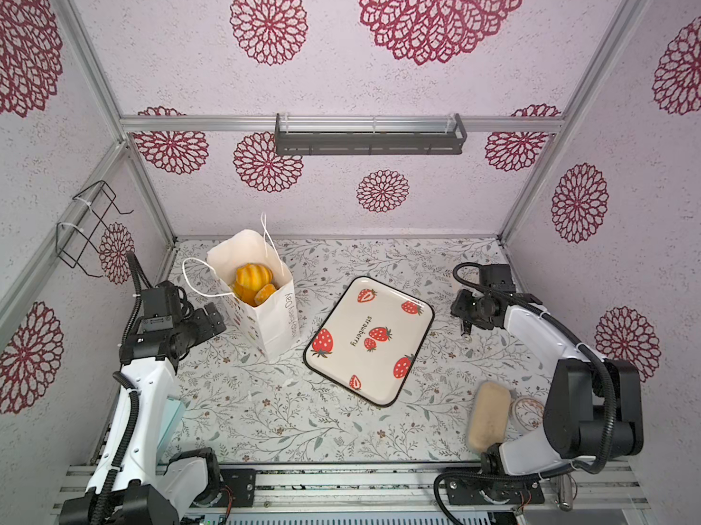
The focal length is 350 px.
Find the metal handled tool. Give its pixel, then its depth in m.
(567, 495), 0.733 m
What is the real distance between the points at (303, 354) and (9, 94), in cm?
80.6
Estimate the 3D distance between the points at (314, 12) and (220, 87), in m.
0.29
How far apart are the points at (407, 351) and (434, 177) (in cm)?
54.7
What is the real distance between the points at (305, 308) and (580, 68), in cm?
93.2
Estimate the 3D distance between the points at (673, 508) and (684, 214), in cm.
57.3
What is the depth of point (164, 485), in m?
0.53
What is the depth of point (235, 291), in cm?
91.5
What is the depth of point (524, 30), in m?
0.80
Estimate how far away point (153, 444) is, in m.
0.78
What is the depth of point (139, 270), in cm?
68.2
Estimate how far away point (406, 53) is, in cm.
83.3
